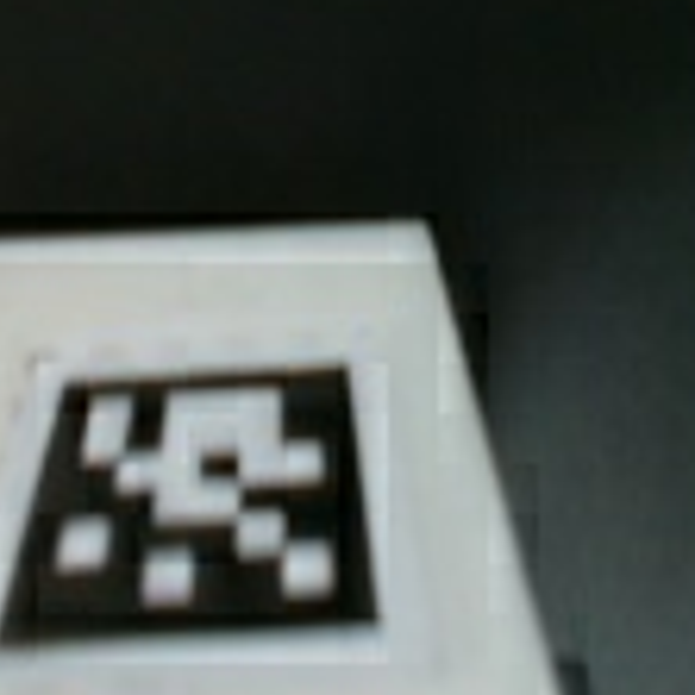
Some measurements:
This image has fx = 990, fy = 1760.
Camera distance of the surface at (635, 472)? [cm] about 10.2 centimetres
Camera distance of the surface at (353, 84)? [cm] about 9.2 centimetres
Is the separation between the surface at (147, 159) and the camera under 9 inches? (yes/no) yes
